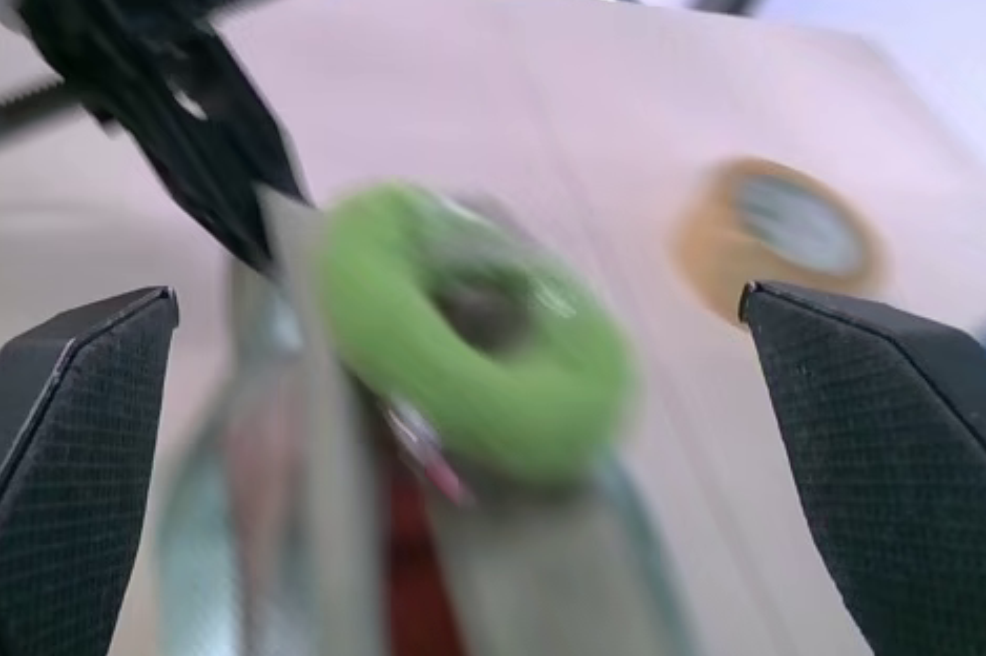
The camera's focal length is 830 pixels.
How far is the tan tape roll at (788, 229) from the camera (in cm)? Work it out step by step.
Real size ~ 11.0 cm
Endpoints: (677, 256), (857, 213)
Size in pixels = sqrt((857 - 677)**2 + (256 - 213)**2) = 185 px
Distance from the camera = focal length * real size / size in pixels = 830 * 11.0 / 185 = 49.4 cm
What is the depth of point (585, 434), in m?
0.163
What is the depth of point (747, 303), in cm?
10.4
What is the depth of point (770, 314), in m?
0.098
